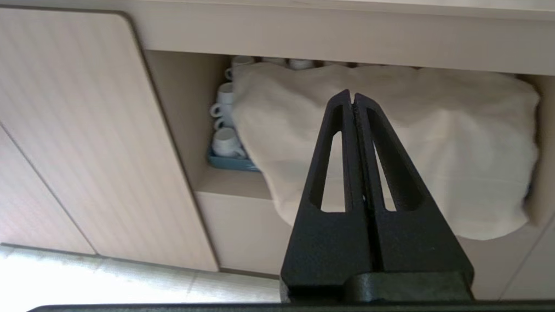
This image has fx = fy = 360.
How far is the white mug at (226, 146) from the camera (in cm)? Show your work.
Actual size: about 7.7 cm
Endpoints: (218, 130), (232, 157)
Size in the image = sqrt((232 - 218)^2 + (157 - 130)^2) = 30 px
Depth = focal length * actual size / size in the image = 360 * 7.7 / 30 = 92.4 cm
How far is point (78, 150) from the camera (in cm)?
82.2
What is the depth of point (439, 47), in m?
0.56
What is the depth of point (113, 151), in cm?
80.7
